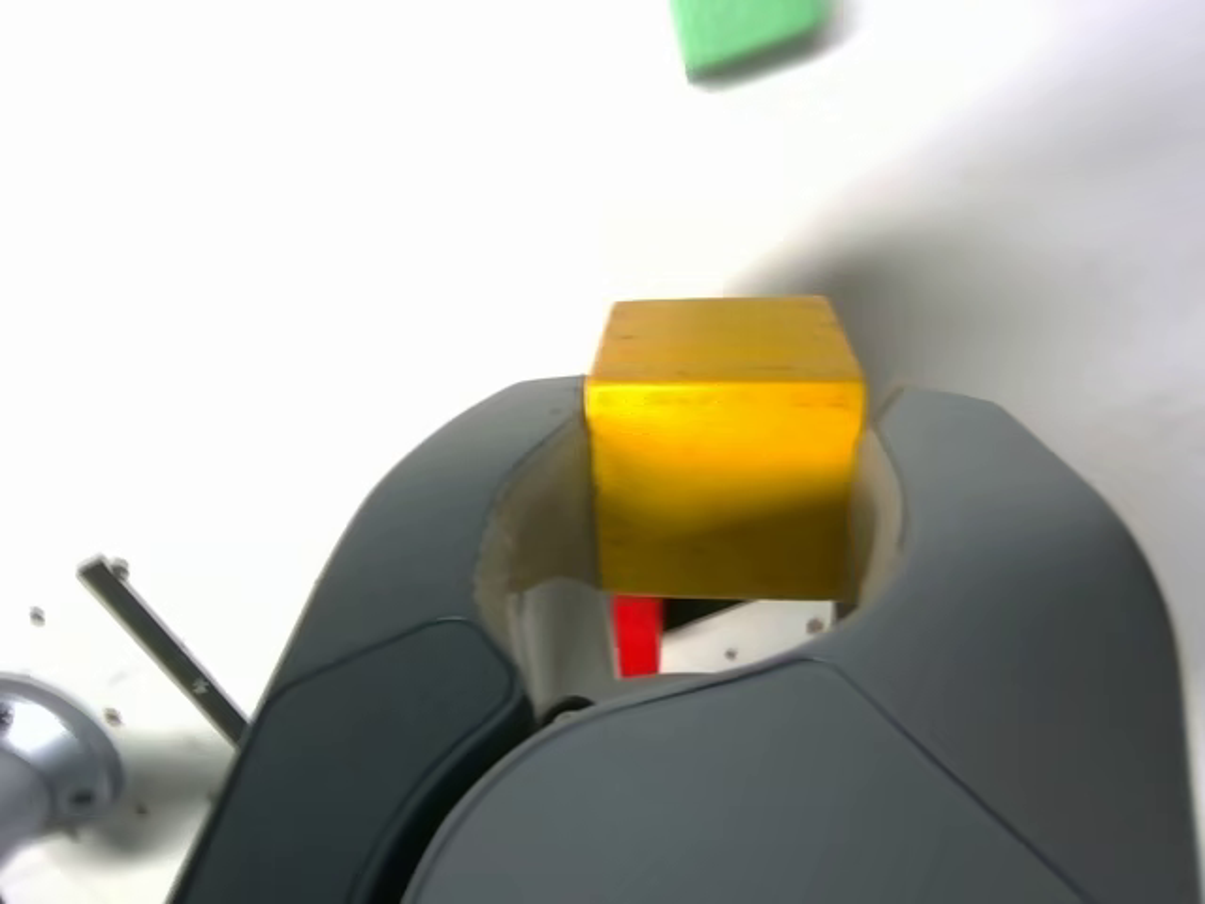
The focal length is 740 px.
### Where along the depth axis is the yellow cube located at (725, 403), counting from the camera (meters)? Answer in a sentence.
Relative to the camera, the yellow cube located at (725, 403) sits at a depth of 0.099 meters.

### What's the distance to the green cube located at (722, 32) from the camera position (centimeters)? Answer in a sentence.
Looking through the camera, the green cube located at (722, 32) is about 19.4 centimeters away.

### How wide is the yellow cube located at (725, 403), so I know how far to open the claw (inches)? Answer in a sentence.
The estimated width of the yellow cube located at (725, 403) is 1.4 inches.

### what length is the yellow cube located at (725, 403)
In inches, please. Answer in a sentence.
In the real world, the longest dimension of the yellow cube located at (725, 403) is about 2.0 inches.

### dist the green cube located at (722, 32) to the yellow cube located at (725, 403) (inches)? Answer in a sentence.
The 3D distance between the green cube located at (722, 32) and the yellow cube located at (725, 403) comes to 5.6 inches.

